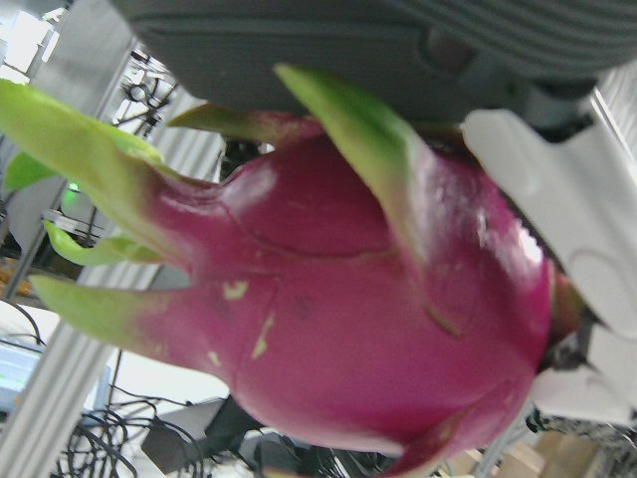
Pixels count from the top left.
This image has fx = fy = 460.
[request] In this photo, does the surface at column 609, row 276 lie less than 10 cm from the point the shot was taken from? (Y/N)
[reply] Y
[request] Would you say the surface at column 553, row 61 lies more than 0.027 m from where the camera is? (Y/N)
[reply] Y
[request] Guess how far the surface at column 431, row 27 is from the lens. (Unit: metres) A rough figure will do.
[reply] 0.07 m
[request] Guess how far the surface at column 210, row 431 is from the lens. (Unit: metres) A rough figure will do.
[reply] 0.85 m
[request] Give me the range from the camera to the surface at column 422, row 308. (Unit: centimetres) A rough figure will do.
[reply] 10 cm
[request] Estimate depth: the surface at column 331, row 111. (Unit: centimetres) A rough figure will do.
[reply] 8 cm
